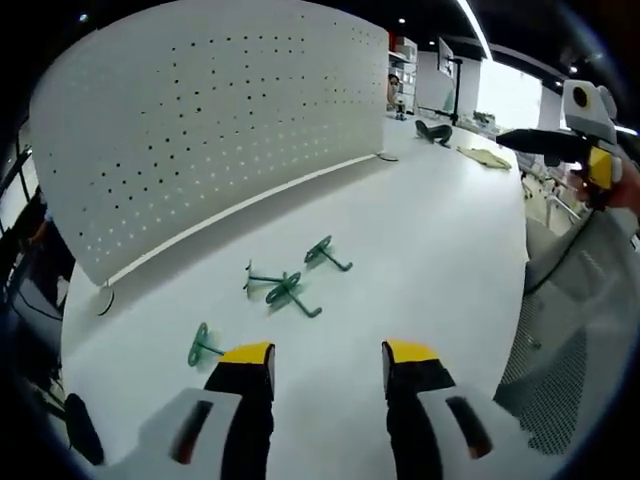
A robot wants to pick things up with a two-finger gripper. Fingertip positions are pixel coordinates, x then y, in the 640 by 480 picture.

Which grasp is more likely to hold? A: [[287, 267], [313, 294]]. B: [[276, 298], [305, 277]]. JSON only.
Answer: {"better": "A", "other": "finger_hits_object"}

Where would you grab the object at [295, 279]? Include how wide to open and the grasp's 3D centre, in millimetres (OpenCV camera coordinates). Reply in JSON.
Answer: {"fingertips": [[277, 273], [306, 304]], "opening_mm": 52, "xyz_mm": [-35, 44, 211]}

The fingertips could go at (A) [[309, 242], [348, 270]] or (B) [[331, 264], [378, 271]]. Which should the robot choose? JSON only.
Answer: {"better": "A", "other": "slips"}

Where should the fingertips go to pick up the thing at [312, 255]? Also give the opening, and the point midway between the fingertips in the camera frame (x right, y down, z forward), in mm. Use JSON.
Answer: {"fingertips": [[299, 255], [345, 262]], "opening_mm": 53, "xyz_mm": [-3, 15, 240]}

